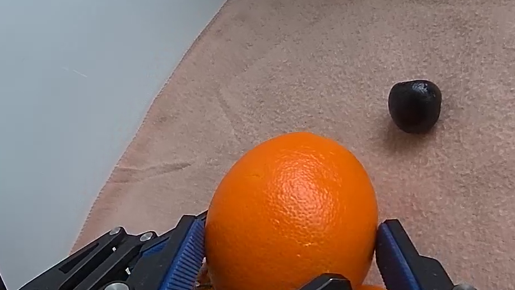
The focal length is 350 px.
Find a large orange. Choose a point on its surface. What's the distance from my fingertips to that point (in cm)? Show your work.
Where the fingertips would meet: pixel (289, 231), depth ~ 12.9 cm
Large orange: pixel (291, 216), depth ~ 10.7 cm
Ahead = object depth - fingertip depth = 10.7 - 12.9 = -2.2 cm
Right of the fingertips ~ 0.1 cm
Down from the fingertips ~ -1.1 cm
Total distance = sqrt(ahead**2 + right**2 + down**2) = sqrt((-2.2)**2 + 0.1**2 + (-1.1)**2) = 2.5 cm
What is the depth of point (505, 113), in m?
0.141
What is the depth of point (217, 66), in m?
0.289
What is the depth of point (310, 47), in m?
0.240
